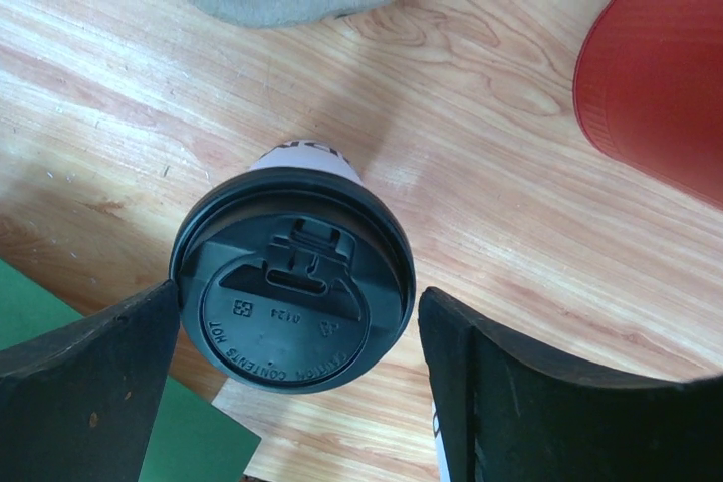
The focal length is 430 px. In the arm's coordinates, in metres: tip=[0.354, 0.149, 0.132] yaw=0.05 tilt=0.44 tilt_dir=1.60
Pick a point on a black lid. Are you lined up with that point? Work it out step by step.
Black lid: at (291, 270)
Where the gripper would land: (297, 290)
Offset right in the image: about 0.000 m
Offset up in the image: about 0.015 m
Image right, in the arm's axes = (cos(yaw), sin(yaw)) = (cos(0.05), sin(0.05)) = (0.999, 0.050)
Image up, in the arm's axes = (-sin(yaw), cos(yaw)) = (-0.050, 0.999)
Move = offset right * image right + offset up * image up = 0.000 * (0.999, 0.050) + 0.015 * (-0.050, 0.999) = (-0.001, 0.015) m
New position = tip + move = (0.354, 0.149) + (-0.001, 0.015) = (0.353, 0.164) m
Distance to move = sqrt((-0.001)^2 + 0.015^2) = 0.015 m
Lined up (within 0.02 m)? 0.015 < 0.02, so yes
